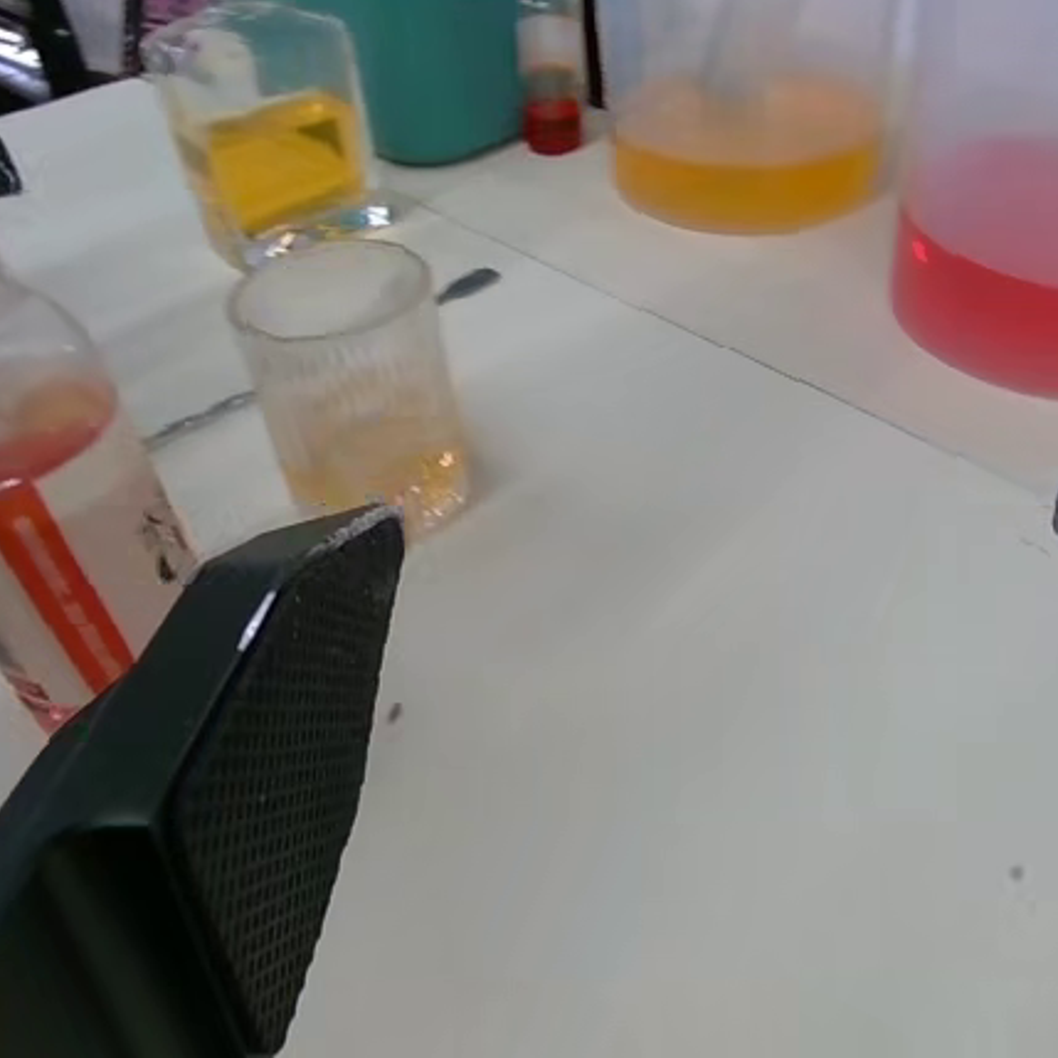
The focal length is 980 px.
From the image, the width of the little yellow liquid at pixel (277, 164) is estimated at 5.8 centimeters.
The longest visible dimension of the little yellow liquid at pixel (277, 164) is 9.2 centimeters.
